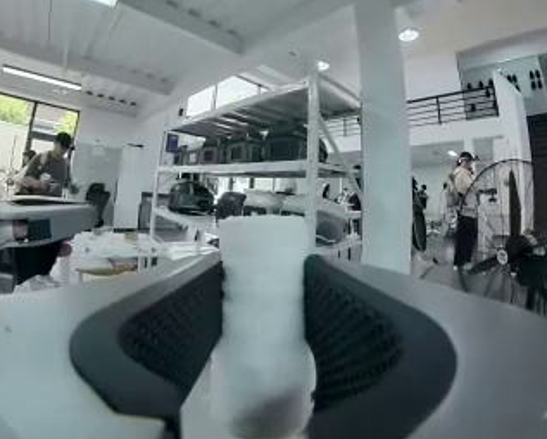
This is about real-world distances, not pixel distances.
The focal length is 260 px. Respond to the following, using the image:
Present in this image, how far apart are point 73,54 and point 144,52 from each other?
112.1cm

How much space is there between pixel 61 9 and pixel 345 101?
112.89 inches

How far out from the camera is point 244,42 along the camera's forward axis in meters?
2.194

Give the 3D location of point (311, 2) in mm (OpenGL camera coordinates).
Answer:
(315, 1669, -1556)

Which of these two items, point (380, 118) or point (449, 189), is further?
point (449, 189)

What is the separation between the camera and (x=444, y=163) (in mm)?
5979

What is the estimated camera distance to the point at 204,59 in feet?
9.065

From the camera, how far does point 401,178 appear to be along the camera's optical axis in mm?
1342

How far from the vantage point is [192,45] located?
7.891ft

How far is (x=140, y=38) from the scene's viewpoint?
2.239 metres

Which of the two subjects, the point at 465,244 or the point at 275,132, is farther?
the point at 465,244

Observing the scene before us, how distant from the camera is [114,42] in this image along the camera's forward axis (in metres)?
2.282

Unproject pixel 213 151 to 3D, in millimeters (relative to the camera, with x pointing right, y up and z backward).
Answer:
(-456, 493, -1876)

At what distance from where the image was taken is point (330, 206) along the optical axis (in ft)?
4.477

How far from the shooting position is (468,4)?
3.513 meters

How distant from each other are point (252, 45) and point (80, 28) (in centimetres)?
200.6

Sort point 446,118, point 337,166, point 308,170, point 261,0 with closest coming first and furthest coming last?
point 308,170 < point 337,166 < point 261,0 < point 446,118

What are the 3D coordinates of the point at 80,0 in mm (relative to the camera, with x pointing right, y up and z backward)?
(-1851, 1837, -1484)

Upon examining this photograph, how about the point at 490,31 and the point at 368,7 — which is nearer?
the point at 368,7

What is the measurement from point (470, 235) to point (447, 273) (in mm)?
641

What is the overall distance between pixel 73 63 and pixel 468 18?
7725 mm

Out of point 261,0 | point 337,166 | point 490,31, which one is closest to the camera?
point 337,166

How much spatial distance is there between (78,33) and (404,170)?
3529 mm
